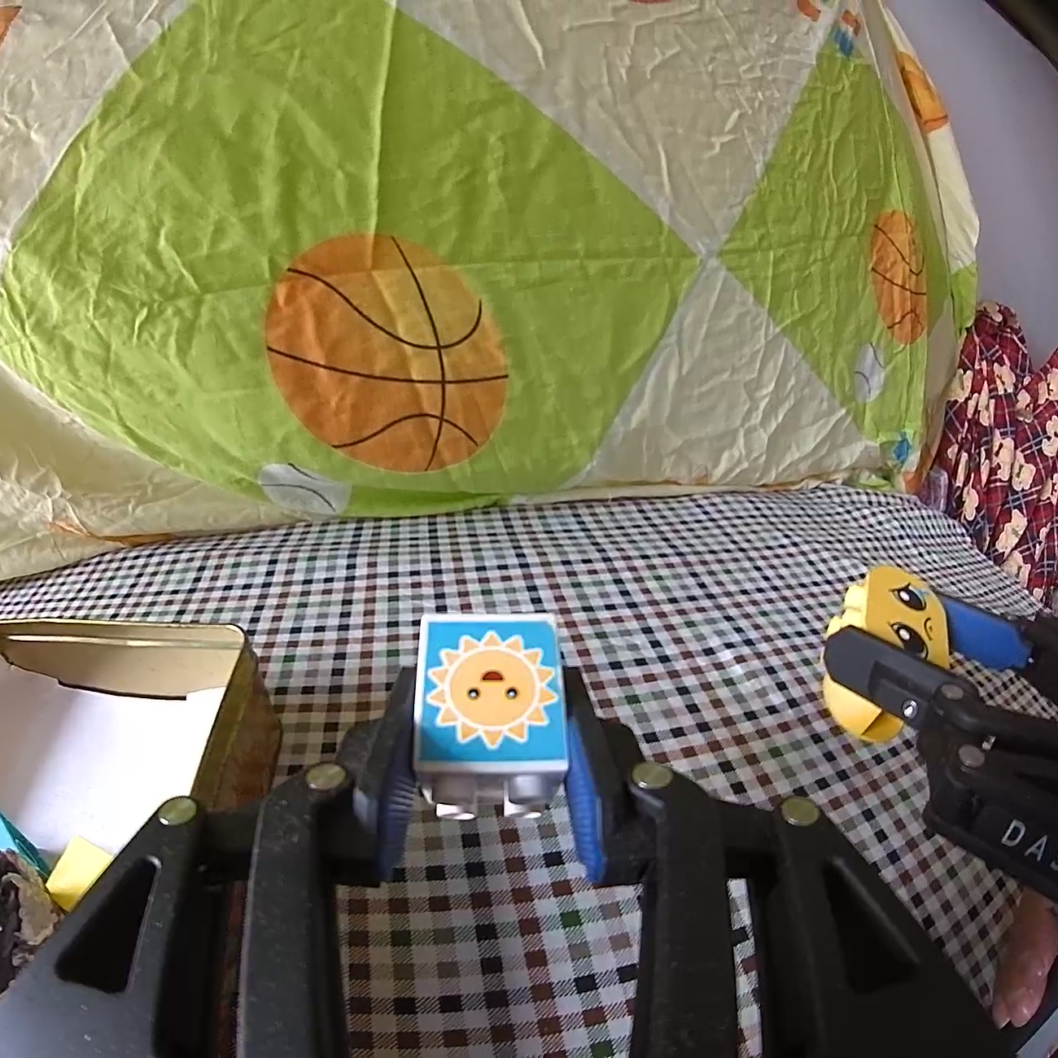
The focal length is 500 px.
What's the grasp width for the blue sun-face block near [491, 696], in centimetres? Probably around 3.1 centimetres.
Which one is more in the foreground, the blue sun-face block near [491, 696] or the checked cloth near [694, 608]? The closer one is the blue sun-face block.
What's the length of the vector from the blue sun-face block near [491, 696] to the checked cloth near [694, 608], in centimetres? approx 21.8 centimetres
